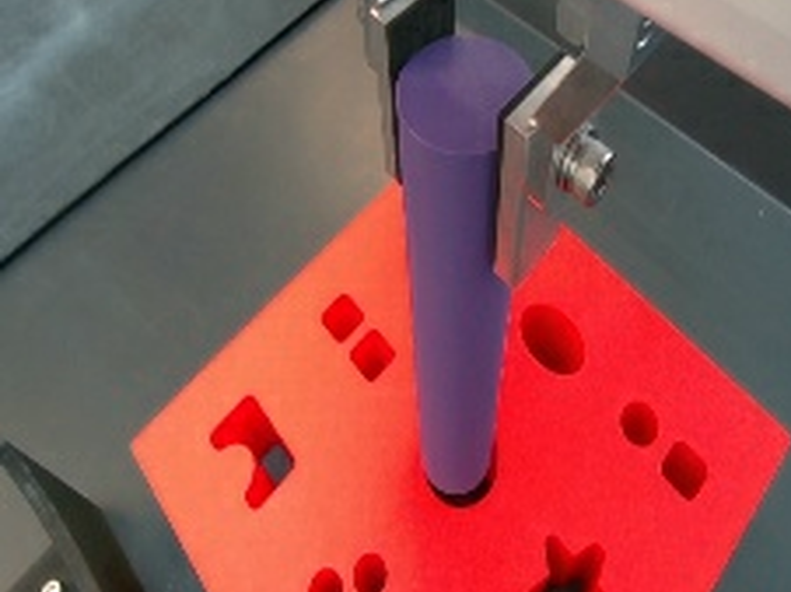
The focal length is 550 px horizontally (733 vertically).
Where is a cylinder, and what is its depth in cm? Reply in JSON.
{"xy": [453, 96], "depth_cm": 12.3}
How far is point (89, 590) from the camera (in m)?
0.236
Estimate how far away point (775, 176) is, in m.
0.370
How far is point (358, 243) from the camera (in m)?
0.314
